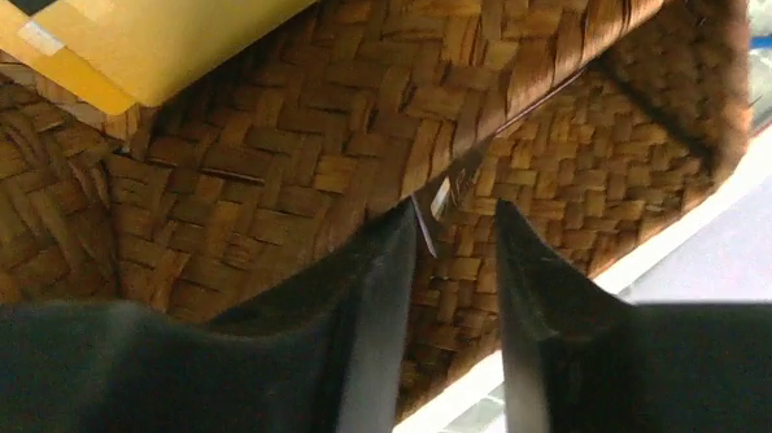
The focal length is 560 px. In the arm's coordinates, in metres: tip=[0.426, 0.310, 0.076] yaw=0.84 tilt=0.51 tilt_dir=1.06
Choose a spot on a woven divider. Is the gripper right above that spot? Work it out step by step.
Woven divider: at (13, 239)
Spot straight below the gripper: (371, 91)
Error right in the image ≈ -0.085 m
Error up in the image ≈ 0.031 m, after correcting for the viewing angle (in raw pixels, the point is below the landing spot)
Image right, in the arm's axes = (cos(yaw), sin(yaw)) = (cos(0.84), sin(0.84)) = (0.667, 0.745)
Image up, in the arm's axes = (-sin(yaw), cos(yaw)) = (-0.745, 0.667)
Move = error right × image right + error up × image up = -0.085 × (0.667, 0.745) + 0.031 × (-0.745, 0.667) = (-0.080, -0.043) m
New position = tip + move = (0.426, 0.310) + (-0.080, -0.043) = (0.346, 0.267) m
Length of the move = √((-0.080)² + (-0.043)²) = 0.091 m
Lined up (within 0.02 m)? 0.091 ≥ 0.02, so no
